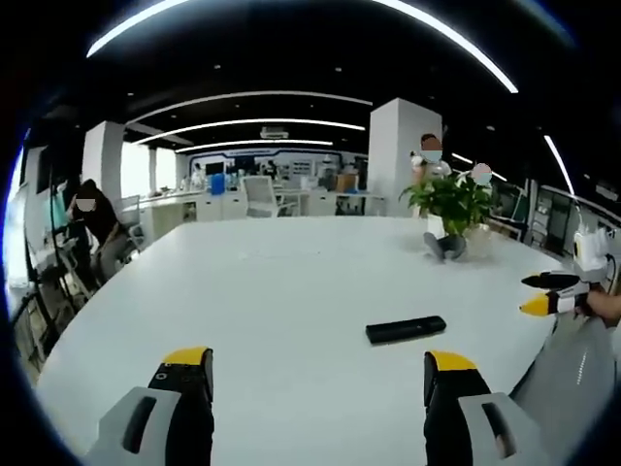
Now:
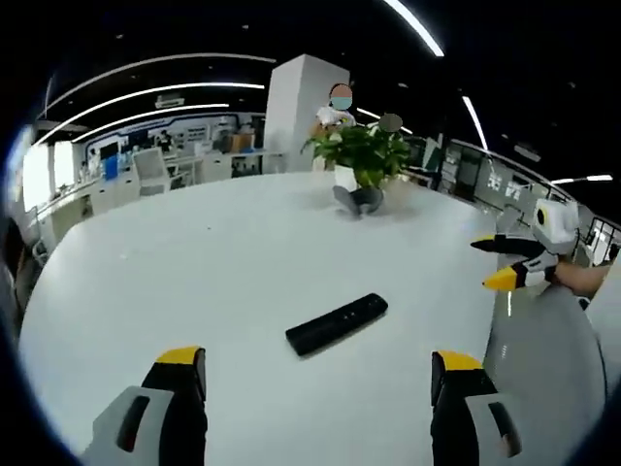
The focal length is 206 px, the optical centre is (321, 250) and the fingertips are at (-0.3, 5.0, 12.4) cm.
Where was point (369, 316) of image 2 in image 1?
[430, 330]
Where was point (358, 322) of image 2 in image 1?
[421, 332]
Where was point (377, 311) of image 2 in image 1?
[437, 328]
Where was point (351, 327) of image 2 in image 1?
[415, 334]
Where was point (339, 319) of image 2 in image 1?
[407, 327]
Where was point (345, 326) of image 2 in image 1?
[410, 332]
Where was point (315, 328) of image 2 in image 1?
[388, 329]
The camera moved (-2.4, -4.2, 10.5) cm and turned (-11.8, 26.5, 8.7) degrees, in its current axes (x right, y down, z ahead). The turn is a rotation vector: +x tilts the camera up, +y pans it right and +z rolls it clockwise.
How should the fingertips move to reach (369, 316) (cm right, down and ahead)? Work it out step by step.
In image 1: (430, 330)
Lens distortion: too large to triangulate
Depth ≈ 26.8 cm
Right of the camera ≈ 6.6 cm
Down from the camera ≈ 9.2 cm
Offset = (right, down, depth) − fingertips = (6.6, 9.2, 26.8) − (-0.3, 5.0, 12.4) = (6.9, 4.2, 14.4) cm
Between the fingers? no
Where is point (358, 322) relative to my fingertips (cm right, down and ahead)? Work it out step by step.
In image 1: (421, 332)
Lens distortion: too large to triangulate
Depth ≈ 25.8 cm
Right of the camera ≈ 4.9 cm
Down from the camera ≈ 9.6 cm
Offset = (right, down, depth) − fingertips = (4.9, 9.6, 25.8) − (-0.3, 5.0, 12.4) = (5.2, 4.6, 13.4) cm
Between the fingers? no
